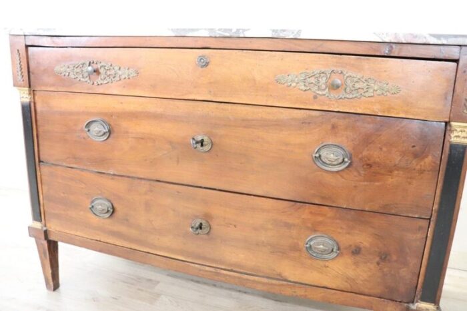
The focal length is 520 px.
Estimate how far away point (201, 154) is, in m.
1.313
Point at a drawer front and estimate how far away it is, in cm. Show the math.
Position in the image: (255, 77)
Endpoints: (31, 67), (451, 91)
Size in the image = √((451 - 31)² + (91 - 67)²) = 421 px
Real size ≈ 97.8 cm
Distance from the camera = focal length · real size / size in the image = 520 · 97.8 / 421 = 120.8 cm
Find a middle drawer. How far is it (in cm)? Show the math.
Position in the image: (251, 148)
Endpoints: (38, 125), (435, 171)
Size in the image = √((435 - 38)² + (171 - 125)²) = 400 px
Real size ≈ 96.8 cm
Distance from the camera = focal length · real size / size in the image = 520 · 96.8 / 400 = 125.8 cm
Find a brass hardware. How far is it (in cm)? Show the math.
Position in the image: (349, 79)
Endpoints: (275, 79), (399, 89)
Size in the image = √((399 - 275)² + (89 - 79)²) = 124 px
Real size ≈ 27.9 cm
Distance from the camera = focal length · real size / size in the image = 520 · 27.9 / 124 = 117.0 cm
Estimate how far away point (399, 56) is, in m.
1.125
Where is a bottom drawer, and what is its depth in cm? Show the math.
Position in the image: (241, 231)
Endpoints: (43, 196), (419, 263)
Size in the image = √((419 - 43)² + (263 - 196)²) = 382 px
Real size ≈ 97.7 cm
Distance from the camera = focal length · real size / size in the image = 520 · 97.7 / 382 = 133.0 cm
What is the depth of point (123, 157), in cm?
139.3
